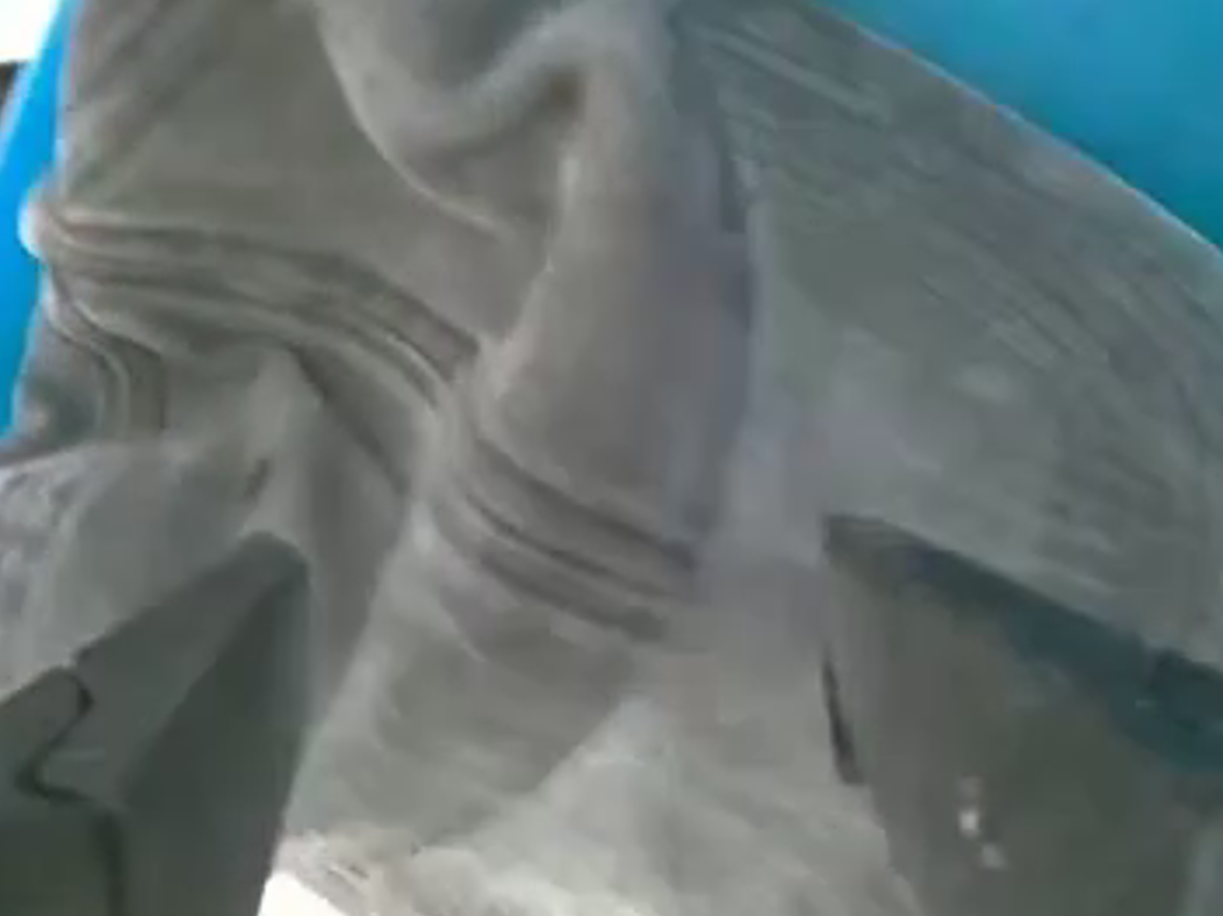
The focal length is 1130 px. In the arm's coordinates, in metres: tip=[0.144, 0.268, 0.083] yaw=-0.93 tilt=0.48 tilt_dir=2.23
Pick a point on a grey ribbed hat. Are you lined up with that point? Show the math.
Grey ribbed hat: at (719, 377)
Where the gripper would land: (615, 474)
Gap right in the picture ≈ 0.008 m
Gap up in the picture ≈ 0.009 m
Picture right, in the arm's axes = (cos(yaw), sin(yaw)) = (cos(-0.93), sin(-0.93)) = (0.598, -0.802)
Picture up, in the arm's axes = (-sin(yaw), cos(yaw)) = (0.802, 0.598)
Move = gap right * picture right + gap up * picture up = 0.008 * (0.598, -0.802) + 0.009 * (0.802, 0.598) = (0.012, -0.001) m
New position = tip + move = (0.144, 0.268) + (0.012, -0.001) = (0.156, 0.267) m
Distance to move = sqrt(0.012^2 + (-0.001)^2) = 0.012 m
Lined up (within 0.02 m)? 0.012 < 0.02, so yes
